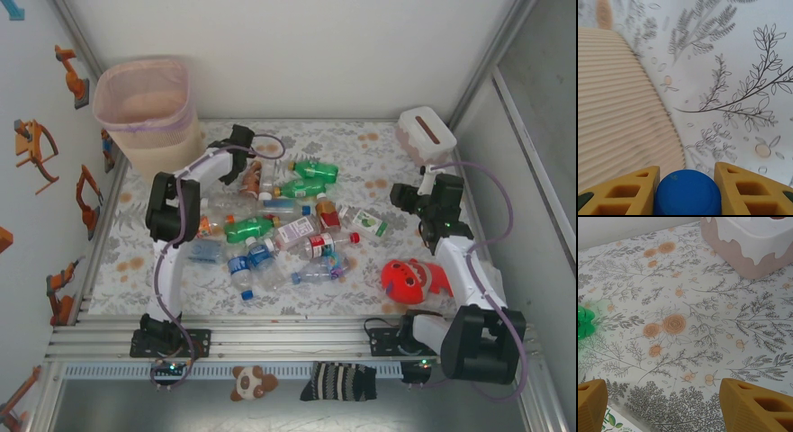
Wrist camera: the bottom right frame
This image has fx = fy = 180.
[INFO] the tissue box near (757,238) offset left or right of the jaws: 12.6 cm to the right
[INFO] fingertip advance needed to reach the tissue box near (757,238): 19.3 cm
